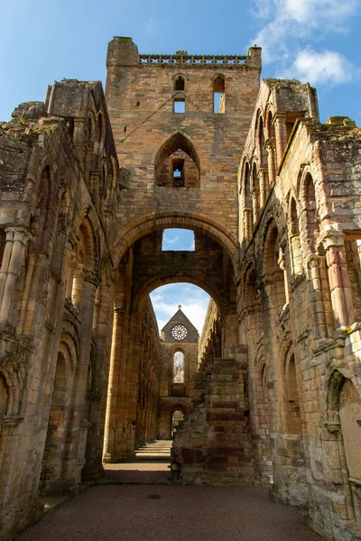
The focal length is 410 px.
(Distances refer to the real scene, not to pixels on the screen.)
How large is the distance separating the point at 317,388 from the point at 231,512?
122 inches

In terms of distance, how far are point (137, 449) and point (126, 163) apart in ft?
46.3

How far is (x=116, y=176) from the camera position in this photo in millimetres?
14391

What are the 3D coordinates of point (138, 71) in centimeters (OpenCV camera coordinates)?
(-182, -862, 1786)

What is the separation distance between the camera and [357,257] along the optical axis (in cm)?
857

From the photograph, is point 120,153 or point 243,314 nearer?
point 243,314

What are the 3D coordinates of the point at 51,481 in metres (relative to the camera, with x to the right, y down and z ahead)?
(-2.62, 4.29, 8.38)

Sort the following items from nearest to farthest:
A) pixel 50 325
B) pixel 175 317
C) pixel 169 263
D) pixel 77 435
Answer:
pixel 50 325 → pixel 77 435 → pixel 169 263 → pixel 175 317

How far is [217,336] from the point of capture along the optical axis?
21.2 metres

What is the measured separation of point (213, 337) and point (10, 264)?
1792 cm

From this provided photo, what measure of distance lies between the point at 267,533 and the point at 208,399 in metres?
5.99

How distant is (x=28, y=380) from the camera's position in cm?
619

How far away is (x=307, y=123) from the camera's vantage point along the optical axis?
7465 millimetres

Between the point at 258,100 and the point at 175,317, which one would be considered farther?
the point at 175,317

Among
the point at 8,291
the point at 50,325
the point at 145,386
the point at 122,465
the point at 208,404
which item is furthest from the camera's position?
the point at 145,386

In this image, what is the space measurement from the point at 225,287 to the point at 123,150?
722 cm

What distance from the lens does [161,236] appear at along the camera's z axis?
1981 centimetres

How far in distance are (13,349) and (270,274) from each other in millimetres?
6715

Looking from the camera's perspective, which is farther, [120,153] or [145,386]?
[145,386]

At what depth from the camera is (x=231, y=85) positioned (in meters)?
17.8

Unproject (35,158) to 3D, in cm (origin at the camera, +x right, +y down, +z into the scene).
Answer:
(-233, -181, 664)

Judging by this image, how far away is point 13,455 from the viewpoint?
565 cm

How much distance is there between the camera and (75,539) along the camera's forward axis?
18.9 ft
